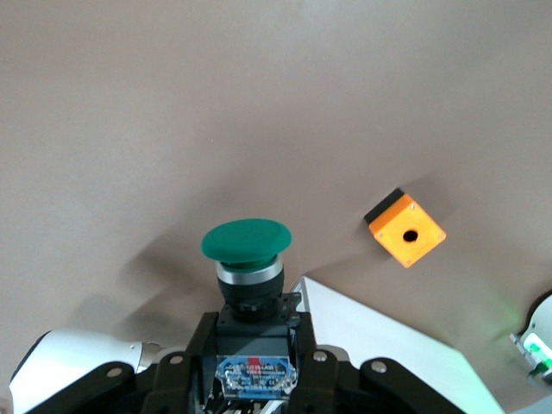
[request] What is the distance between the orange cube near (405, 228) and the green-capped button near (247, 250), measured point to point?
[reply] ~37.9 centimetres.
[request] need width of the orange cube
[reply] ~9.7 centimetres.
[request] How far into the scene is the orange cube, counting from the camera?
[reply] ~46.1 centimetres.
